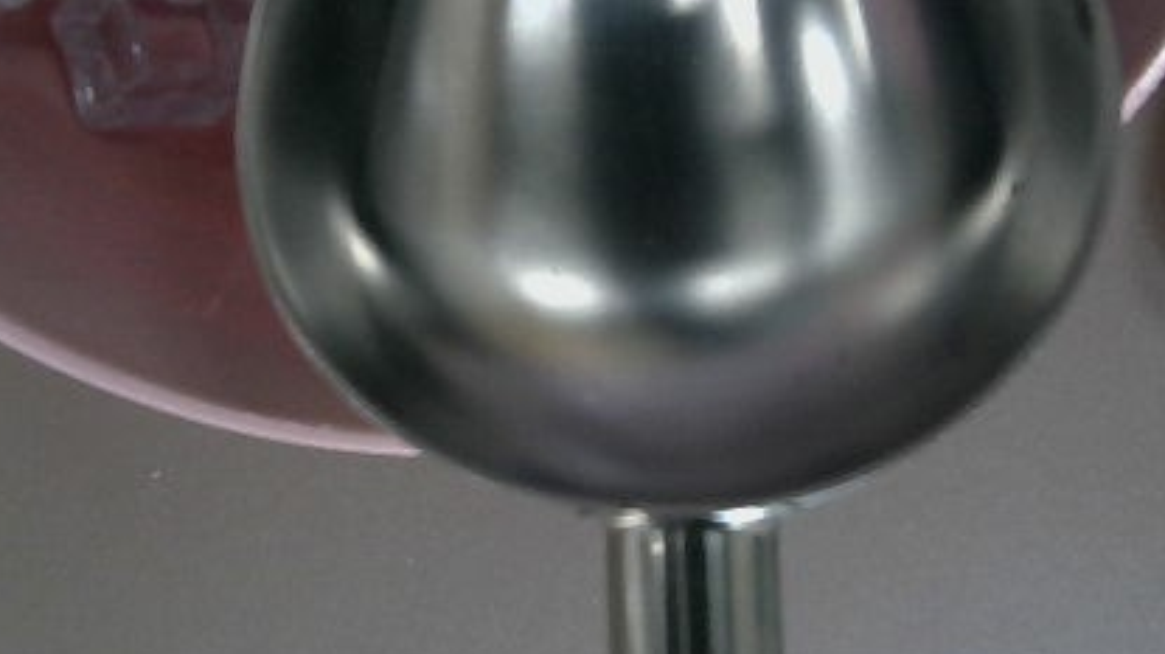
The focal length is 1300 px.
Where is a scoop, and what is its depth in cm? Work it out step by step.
Location: (661, 206)
Edges: (316, 357), (1065, 289)
Apparent size = sqrt((1065 - 316)^2 + (357 - 289)^2) = 752 px
Real size ≈ 7.4 cm
Distance = focal length * real size / apparent size = 1300 * 7.4 / 752 = 12.8 cm
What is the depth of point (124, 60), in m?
0.189
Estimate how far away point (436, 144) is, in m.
0.122
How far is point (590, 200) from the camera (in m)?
0.118
